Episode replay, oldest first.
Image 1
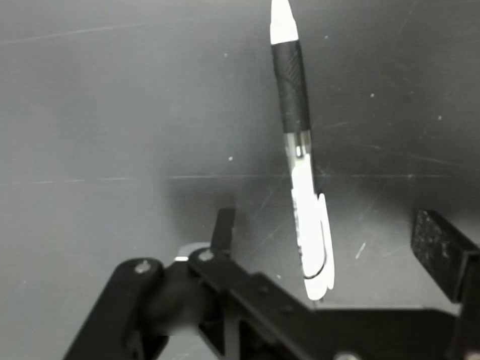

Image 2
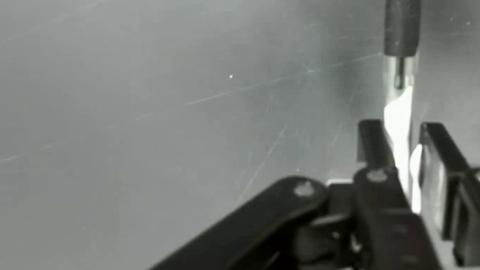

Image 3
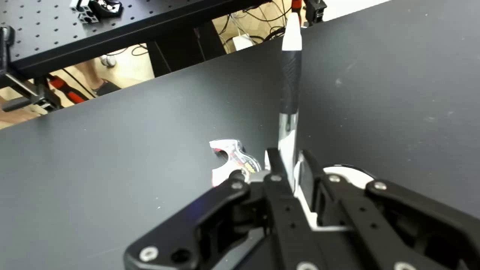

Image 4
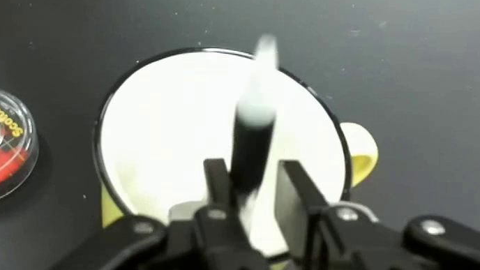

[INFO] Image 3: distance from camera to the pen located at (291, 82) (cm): 16.2
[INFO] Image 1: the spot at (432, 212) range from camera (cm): 14.8
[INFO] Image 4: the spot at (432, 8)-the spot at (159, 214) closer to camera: spot at (159, 214)
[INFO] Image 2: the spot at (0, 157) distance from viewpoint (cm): 31.8
